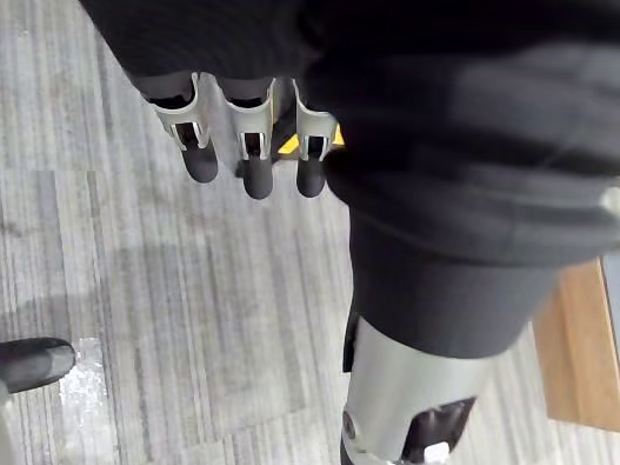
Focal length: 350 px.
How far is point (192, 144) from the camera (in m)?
0.157
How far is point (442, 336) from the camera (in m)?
0.066
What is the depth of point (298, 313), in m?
0.675
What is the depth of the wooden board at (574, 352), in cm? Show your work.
Physical size ≈ 24.1 cm
Endpoints: (538, 360), (615, 345)
Size in pixels = √((615 - 538)² + (360 - 345)²) = 78 px
Depth = focal length × physical size / size in pixels = 350 × 24.1 / 78 = 108.1 cm
